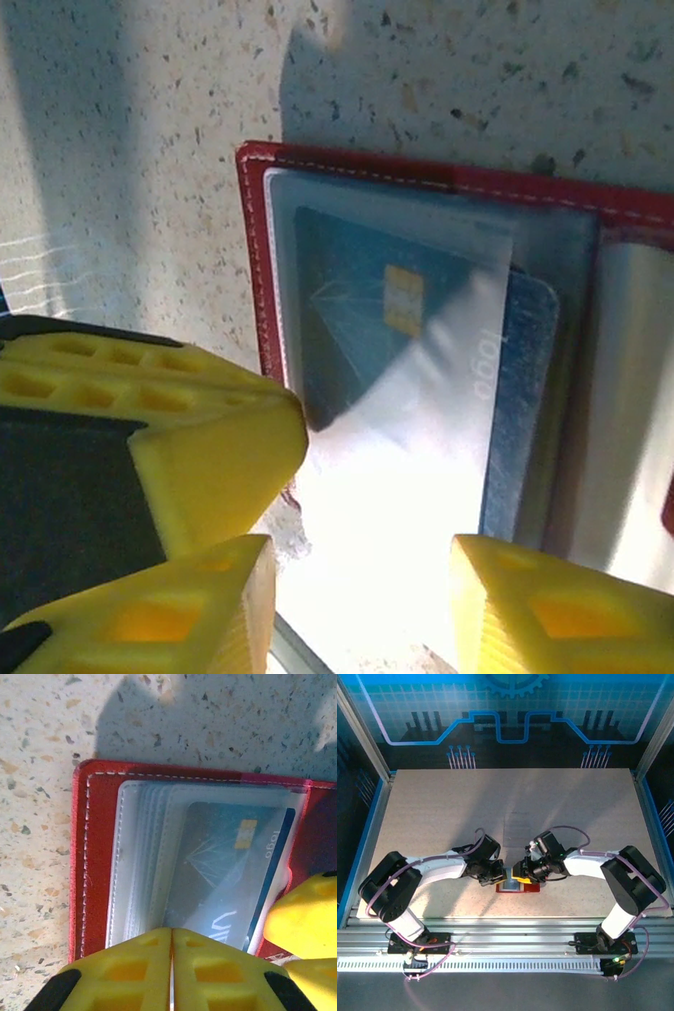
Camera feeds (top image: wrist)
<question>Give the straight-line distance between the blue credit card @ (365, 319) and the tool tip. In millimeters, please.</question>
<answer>Something like 42 millimeters.</answer>
